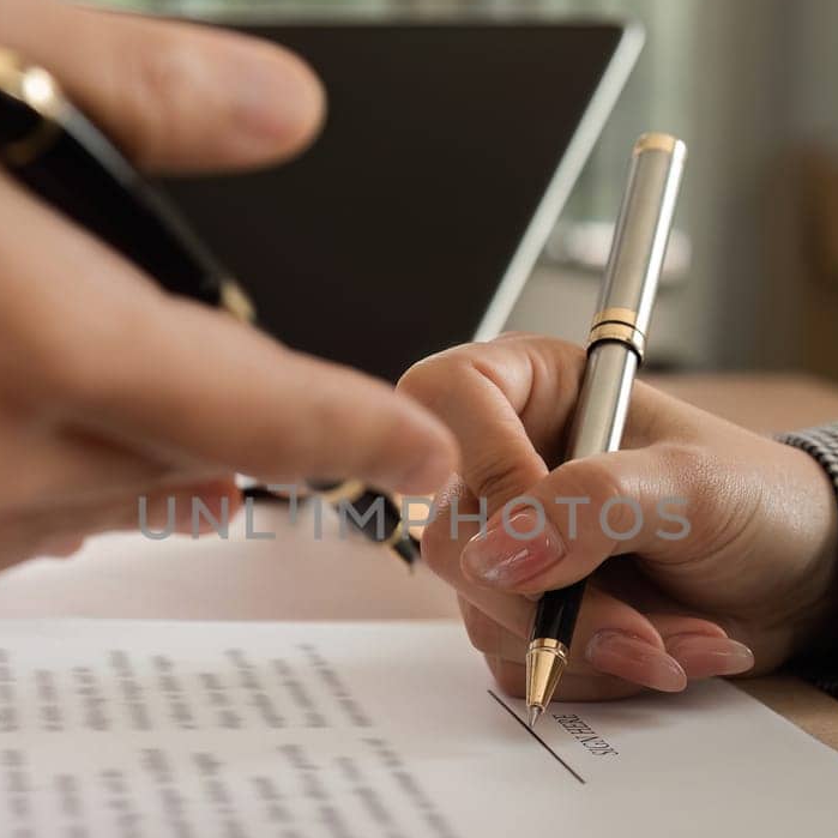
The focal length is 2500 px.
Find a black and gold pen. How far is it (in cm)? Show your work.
Position in the image: (610, 375)
Opposite edges: (535, 727), (662, 133)
Apparent size = √((662 − 535)² + (727 − 133)²) = 607 px
Real size ≈ 13.3 cm
Distance = focal length × real size ÷ apparent size = 2500 × 13.3 ÷ 607 = 54.8 cm
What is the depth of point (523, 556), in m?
0.500
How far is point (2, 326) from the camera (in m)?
0.369
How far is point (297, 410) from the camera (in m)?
0.390
